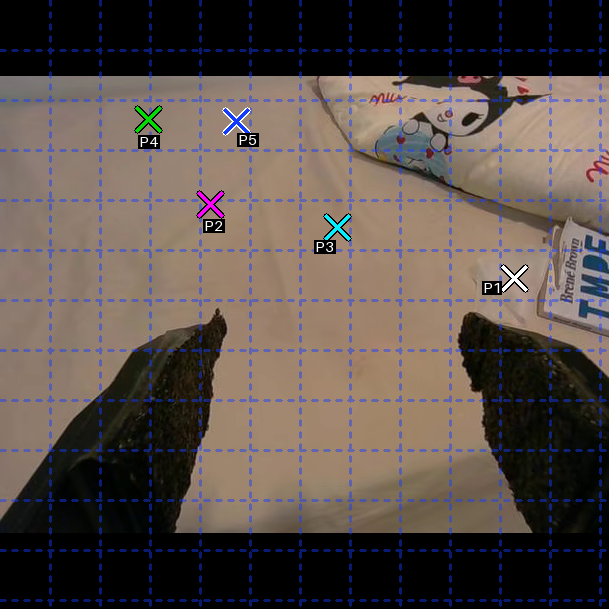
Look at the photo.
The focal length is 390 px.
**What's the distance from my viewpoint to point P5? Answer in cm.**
roughly 78.2 cm

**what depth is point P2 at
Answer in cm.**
roughly 61.7 cm

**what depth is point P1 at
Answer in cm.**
roughly 47.9 cm

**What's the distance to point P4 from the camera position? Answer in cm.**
roughly 81.1 cm

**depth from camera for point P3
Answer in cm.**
roughly 56.6 cm

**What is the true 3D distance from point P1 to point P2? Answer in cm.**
roughly 45.0 cm

